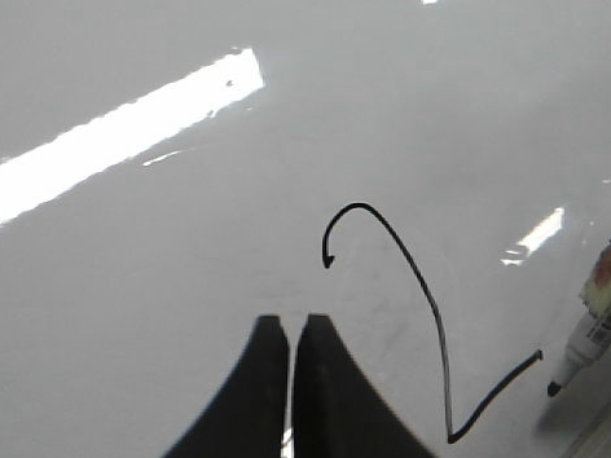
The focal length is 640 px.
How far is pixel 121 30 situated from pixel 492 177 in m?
0.22

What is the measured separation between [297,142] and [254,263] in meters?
0.07

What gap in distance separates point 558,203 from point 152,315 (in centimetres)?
23.6

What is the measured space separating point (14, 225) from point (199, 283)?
8.2 cm

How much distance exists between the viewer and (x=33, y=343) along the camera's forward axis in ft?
0.84

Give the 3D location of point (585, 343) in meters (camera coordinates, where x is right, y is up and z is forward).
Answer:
(0.122, -0.049, 0.287)

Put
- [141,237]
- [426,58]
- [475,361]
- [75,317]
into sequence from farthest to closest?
1. [426,58]
2. [475,361]
3. [141,237]
4. [75,317]

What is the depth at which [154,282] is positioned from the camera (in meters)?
0.28

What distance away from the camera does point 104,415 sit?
252mm

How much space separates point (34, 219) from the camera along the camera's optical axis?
0.27 metres

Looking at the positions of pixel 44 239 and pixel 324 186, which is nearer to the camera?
pixel 44 239

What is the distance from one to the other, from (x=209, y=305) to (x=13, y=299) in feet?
0.26

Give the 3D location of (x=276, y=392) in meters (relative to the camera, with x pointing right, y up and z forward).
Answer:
(-0.004, -0.022, 0.087)

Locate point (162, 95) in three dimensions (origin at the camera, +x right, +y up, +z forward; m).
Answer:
(-0.072, 0.067, 0.315)

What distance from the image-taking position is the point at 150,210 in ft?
0.95

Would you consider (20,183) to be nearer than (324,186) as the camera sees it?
Yes

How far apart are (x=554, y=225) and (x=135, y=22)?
0.834ft

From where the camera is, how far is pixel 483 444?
29.7 centimetres

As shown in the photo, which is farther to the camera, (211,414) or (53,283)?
(53,283)

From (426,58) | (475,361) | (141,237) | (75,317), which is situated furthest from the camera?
(426,58)

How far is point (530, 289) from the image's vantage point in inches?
13.41

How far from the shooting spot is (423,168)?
0.35 m

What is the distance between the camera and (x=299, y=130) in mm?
333
